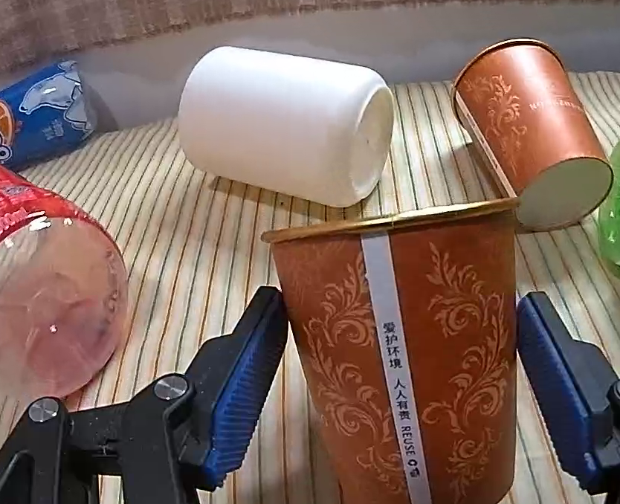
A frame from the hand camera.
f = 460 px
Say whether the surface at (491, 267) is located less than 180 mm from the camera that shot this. yes
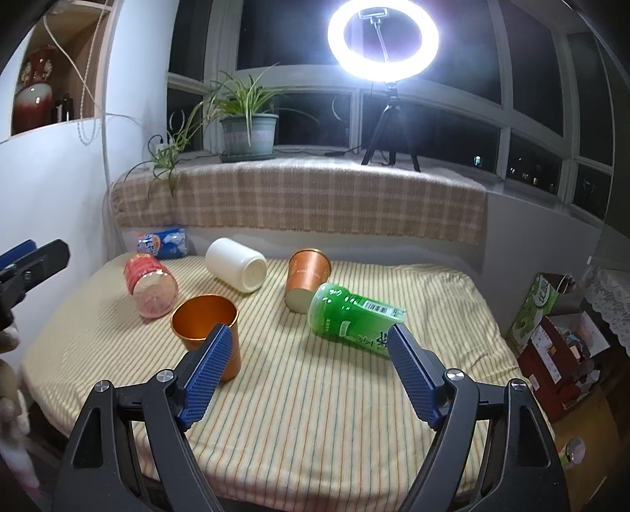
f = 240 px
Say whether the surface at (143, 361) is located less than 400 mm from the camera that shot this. yes
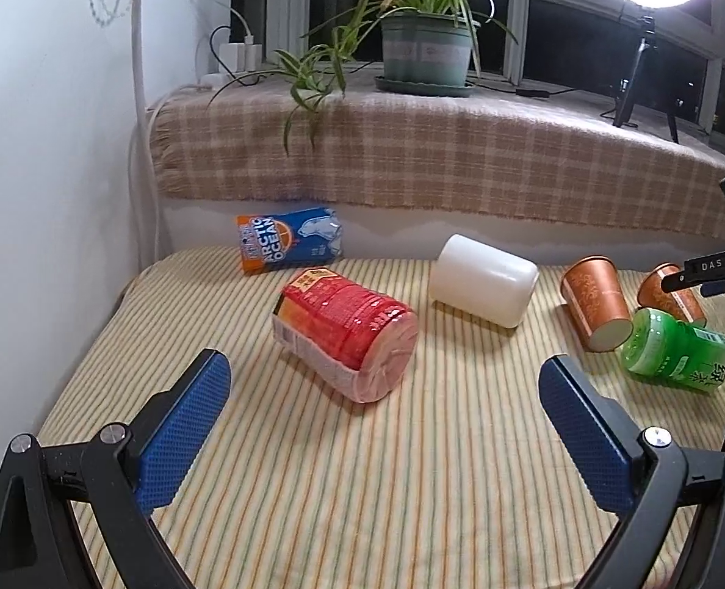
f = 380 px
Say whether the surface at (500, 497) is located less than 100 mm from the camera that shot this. no
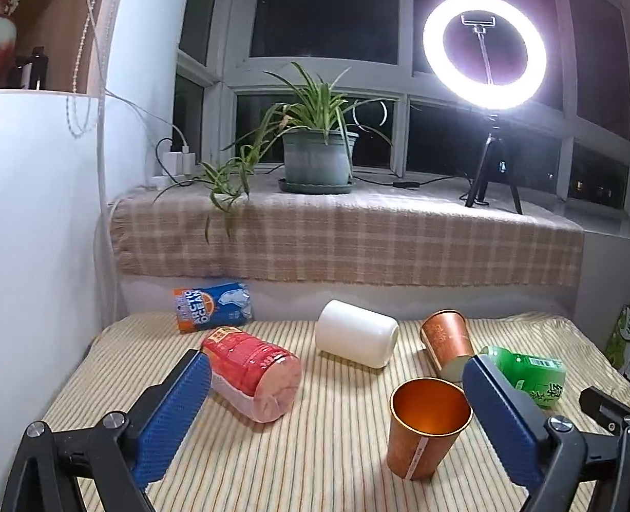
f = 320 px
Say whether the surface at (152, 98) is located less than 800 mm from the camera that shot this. yes
